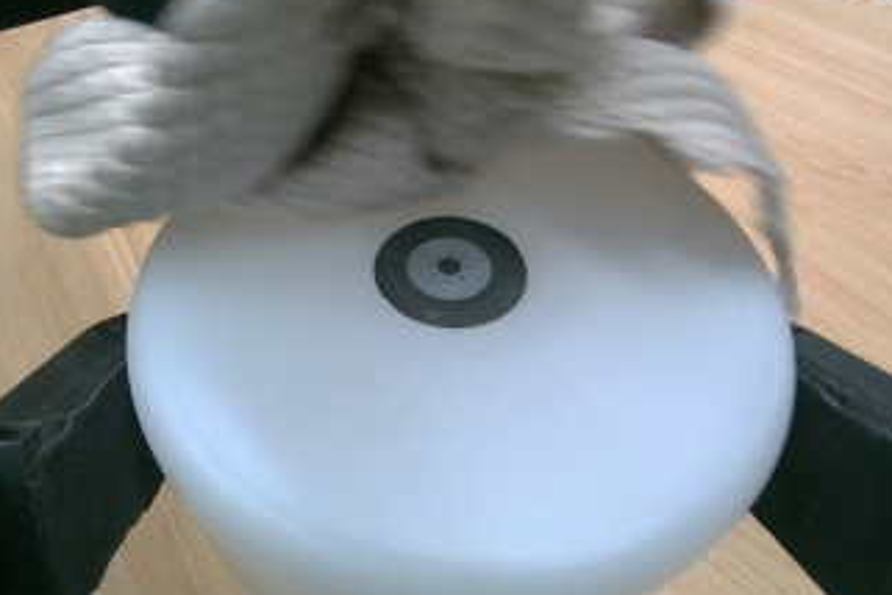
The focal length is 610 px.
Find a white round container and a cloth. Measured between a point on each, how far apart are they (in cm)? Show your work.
White round container: at (479, 474), depth ≈ 5.7 cm
Cloth: at (318, 73), depth ≈ 7.1 cm
Offset across the image ≈ 4.6 cm
Depth offset = 7.1 - 5.7 = 1.4 cm
Straight-line distance = √(offset across the image² + depth offset²) = √(4.6² + 1.4²) = 4.8 cm
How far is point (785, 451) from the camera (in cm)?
7.5
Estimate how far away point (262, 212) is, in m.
0.076
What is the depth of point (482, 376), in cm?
6.3
